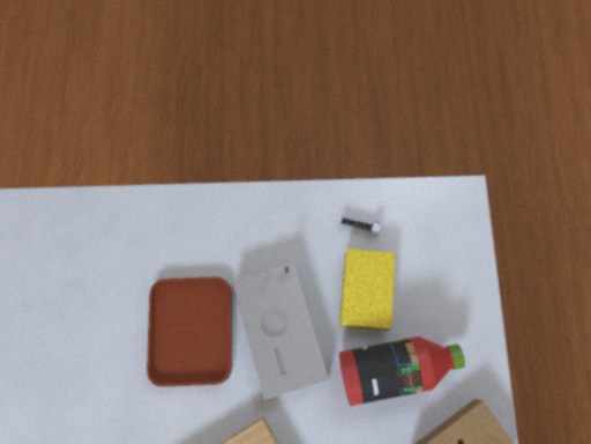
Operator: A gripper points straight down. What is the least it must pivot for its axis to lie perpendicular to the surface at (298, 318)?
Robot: 0°
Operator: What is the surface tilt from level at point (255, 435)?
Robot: 0°
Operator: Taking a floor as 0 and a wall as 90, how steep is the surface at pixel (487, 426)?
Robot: 0°
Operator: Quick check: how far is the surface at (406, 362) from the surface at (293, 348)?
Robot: 14 centimeters
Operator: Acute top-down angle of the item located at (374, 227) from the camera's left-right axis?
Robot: 15°
